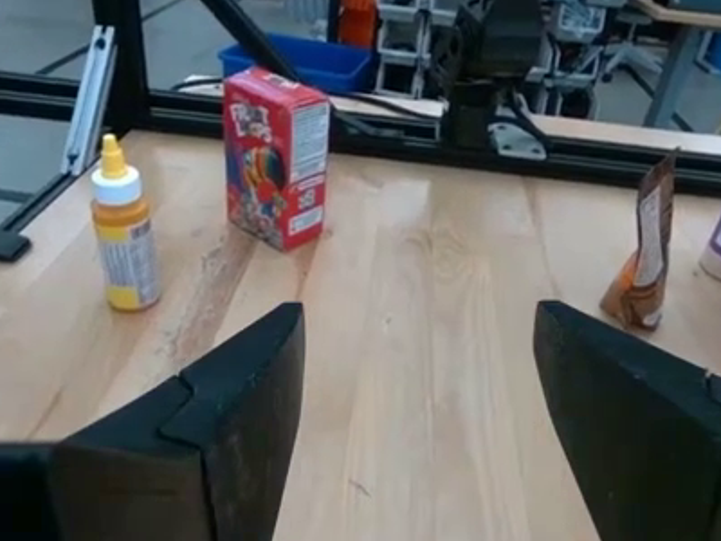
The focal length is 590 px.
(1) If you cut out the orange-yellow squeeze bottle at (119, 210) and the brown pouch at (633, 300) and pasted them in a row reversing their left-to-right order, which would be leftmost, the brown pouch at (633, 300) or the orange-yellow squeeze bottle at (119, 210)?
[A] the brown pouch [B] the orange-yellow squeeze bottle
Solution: [A] the brown pouch
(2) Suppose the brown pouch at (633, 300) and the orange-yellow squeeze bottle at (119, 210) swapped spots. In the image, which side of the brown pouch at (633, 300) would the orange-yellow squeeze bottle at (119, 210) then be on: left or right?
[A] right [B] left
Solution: [A] right
